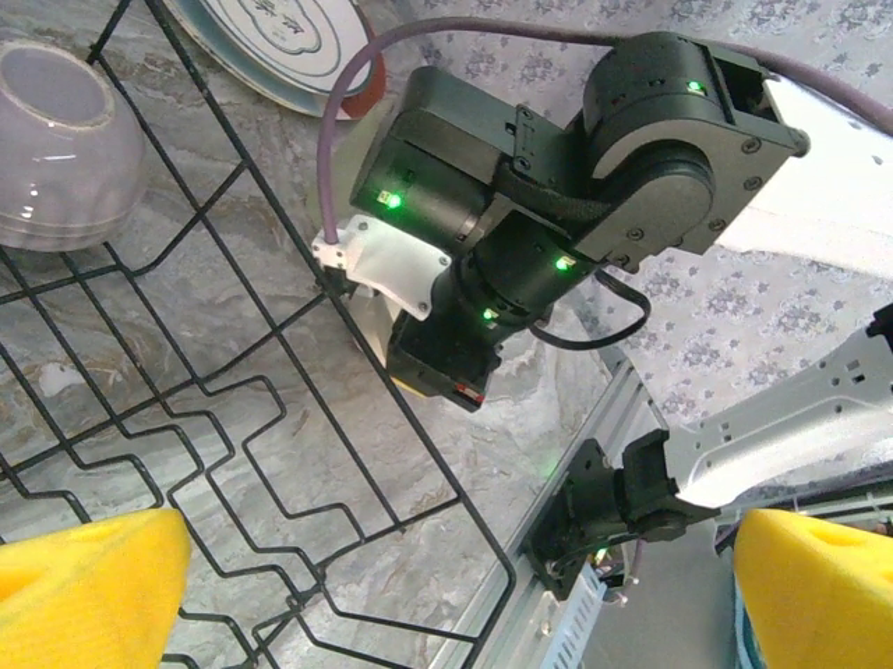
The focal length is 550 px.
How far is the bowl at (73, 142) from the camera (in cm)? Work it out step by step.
True size ≈ 9.7 cm
Opposite edges: (73, 56), (73, 248)
Size in pixels = 248 - 56 = 192 px
Depth = focal length × true size / size in pixels = 550 × 9.7 / 192 = 27.8 cm
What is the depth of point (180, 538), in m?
0.093
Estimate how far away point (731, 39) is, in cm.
62.9
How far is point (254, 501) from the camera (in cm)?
34.9
